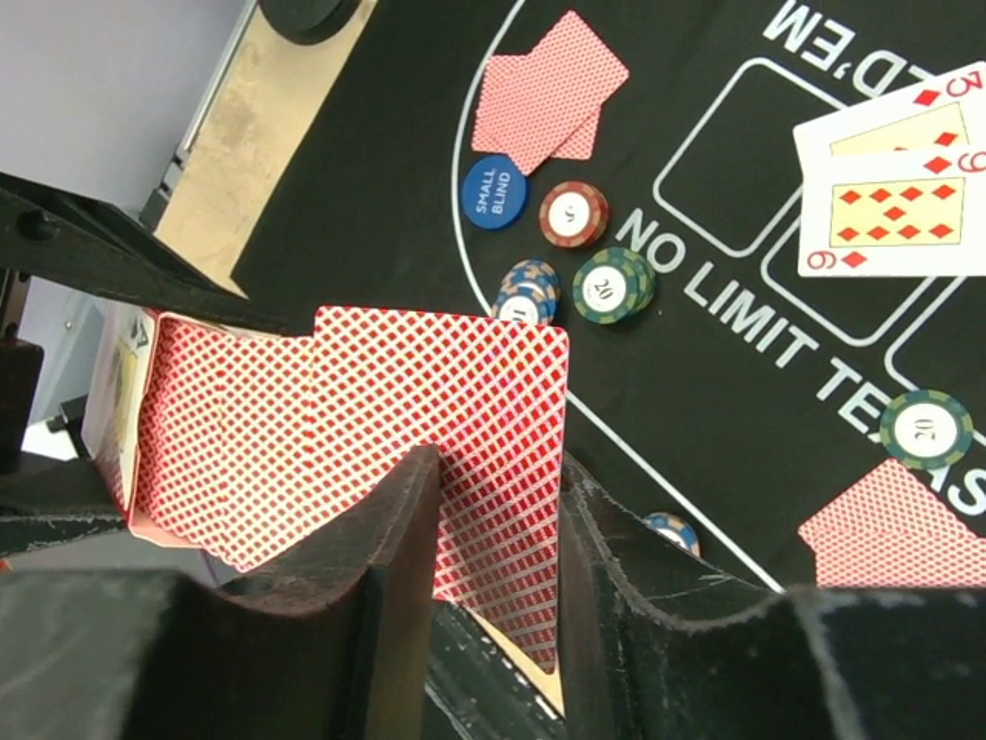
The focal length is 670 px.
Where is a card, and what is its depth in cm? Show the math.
Location: (898, 207)
Endpoints: (899, 152), (900, 275)
Size in pixels = √((900 − 899)² + (275 − 152)²) = 123 px
Actual size ≈ 6.2 cm
Depth = focal length × actual size ÷ size in pixels = 670 × 6.2 ÷ 123 = 33.8 cm
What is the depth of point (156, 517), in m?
0.20
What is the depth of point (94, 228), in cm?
21.0
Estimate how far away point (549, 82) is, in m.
0.43
